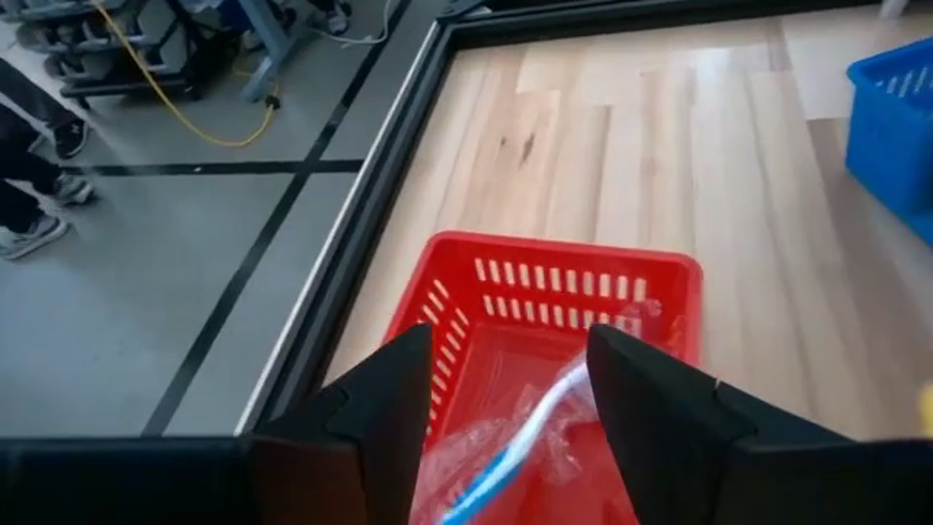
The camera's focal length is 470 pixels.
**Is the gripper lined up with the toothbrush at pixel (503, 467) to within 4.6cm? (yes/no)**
No

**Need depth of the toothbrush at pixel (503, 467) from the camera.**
15.7cm, roughly.

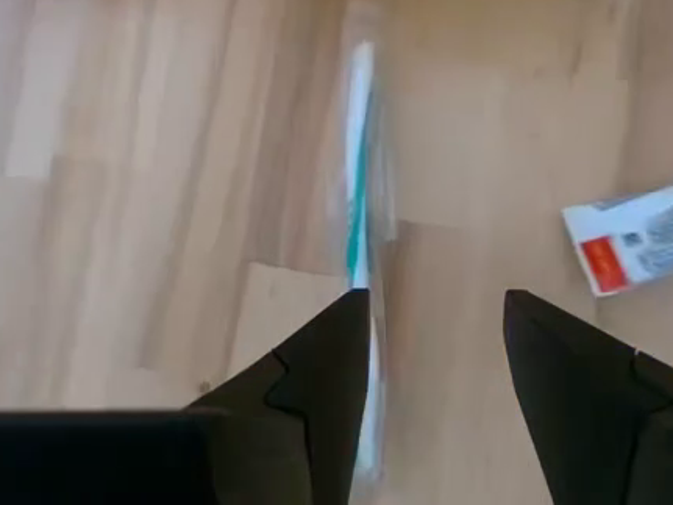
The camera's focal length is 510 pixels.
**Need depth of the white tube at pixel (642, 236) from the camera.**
16.9cm, roughly.

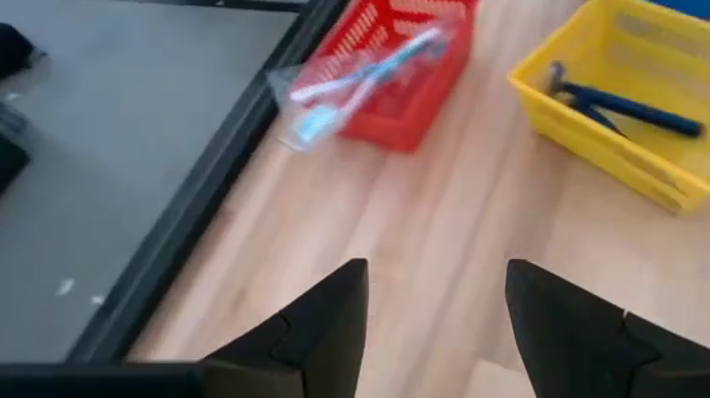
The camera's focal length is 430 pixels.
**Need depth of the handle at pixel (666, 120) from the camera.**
30.3cm, roughly.

